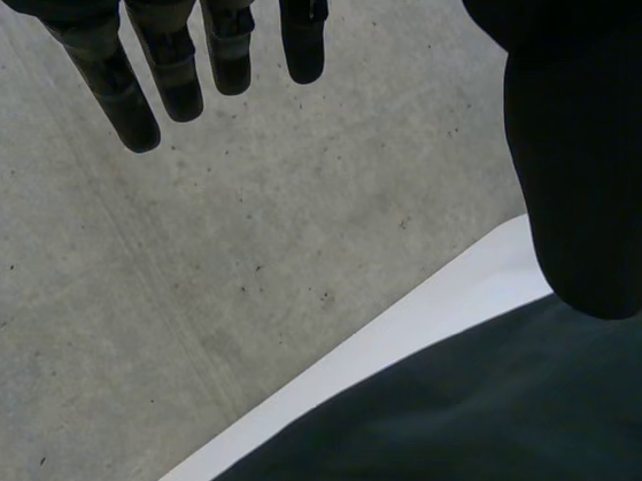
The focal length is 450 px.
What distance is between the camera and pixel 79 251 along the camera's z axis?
570 mm

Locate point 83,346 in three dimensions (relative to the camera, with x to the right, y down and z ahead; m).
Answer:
(-0.295, 0.131, 0.552)

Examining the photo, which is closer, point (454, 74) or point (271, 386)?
point (271, 386)

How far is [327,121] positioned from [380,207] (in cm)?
17.4

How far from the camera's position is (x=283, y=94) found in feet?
2.450

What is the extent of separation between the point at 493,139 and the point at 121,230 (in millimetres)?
751

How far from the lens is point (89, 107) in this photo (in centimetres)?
60.7

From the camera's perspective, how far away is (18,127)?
1.853 ft

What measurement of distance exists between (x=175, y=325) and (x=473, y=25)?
0.881 metres

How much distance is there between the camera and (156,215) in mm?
621

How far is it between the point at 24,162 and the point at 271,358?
0.416 meters

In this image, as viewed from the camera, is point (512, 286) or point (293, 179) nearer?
point (512, 286)

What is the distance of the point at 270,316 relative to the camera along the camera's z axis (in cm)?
66.8

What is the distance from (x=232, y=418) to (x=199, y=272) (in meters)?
0.207

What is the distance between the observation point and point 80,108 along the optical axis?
0.602 meters

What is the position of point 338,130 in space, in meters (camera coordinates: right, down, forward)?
(0.030, -0.191, 0.783)

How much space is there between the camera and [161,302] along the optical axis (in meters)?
0.603

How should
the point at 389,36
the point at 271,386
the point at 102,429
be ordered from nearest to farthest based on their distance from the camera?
1. the point at 102,429
2. the point at 271,386
3. the point at 389,36

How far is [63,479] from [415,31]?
3.090ft

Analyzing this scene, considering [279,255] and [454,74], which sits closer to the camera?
[279,255]

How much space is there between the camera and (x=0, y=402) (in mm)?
505

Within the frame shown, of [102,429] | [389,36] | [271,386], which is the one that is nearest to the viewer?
[102,429]

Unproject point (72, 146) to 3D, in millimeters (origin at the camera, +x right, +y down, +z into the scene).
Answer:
(-327, -124, 589)
